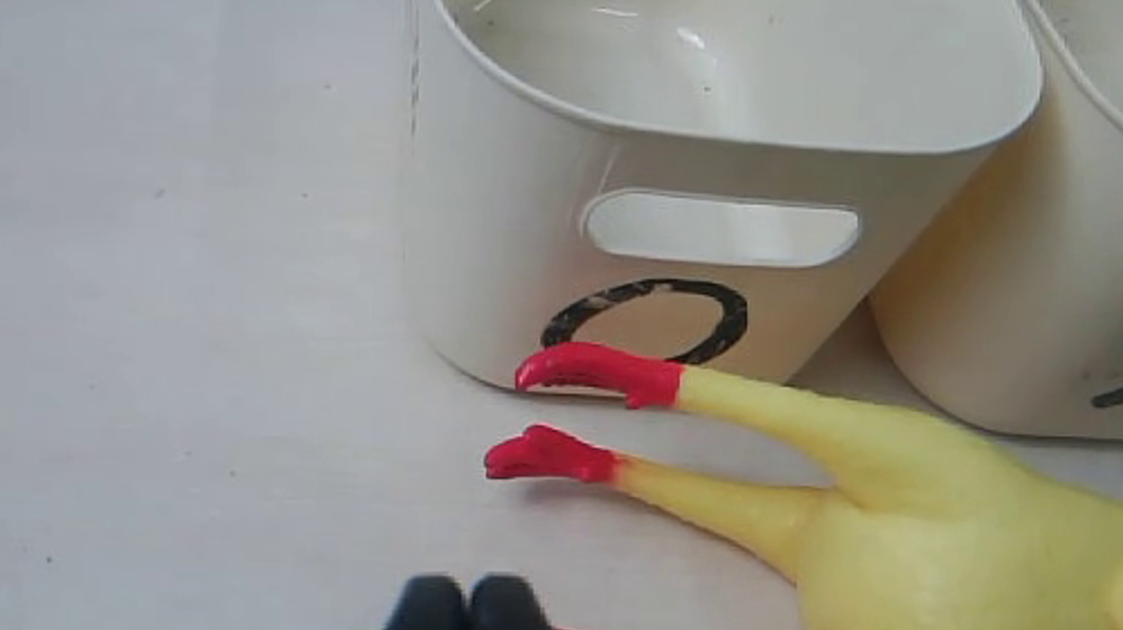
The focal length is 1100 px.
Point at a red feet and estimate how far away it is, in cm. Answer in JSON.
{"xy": [649, 381], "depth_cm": 31.8}
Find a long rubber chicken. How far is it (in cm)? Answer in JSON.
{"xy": [968, 565], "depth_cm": 29.0}
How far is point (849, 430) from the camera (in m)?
0.306
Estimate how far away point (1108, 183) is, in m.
0.319
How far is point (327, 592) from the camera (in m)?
0.345
